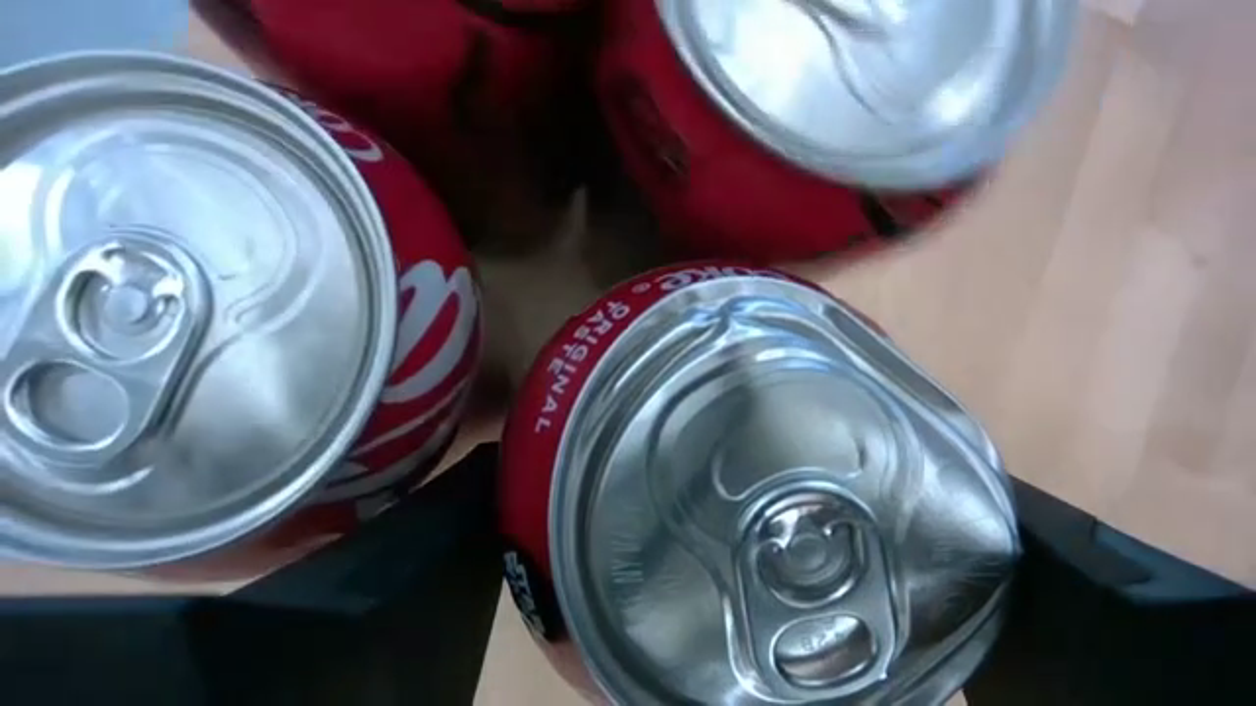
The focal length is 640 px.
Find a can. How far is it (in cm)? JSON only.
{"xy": [760, 516], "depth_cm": 6.4}
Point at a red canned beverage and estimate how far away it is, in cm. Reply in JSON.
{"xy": [813, 116], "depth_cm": 7.4}
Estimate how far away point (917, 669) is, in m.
0.07
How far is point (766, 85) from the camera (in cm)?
7.5
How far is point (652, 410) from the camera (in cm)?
6.5
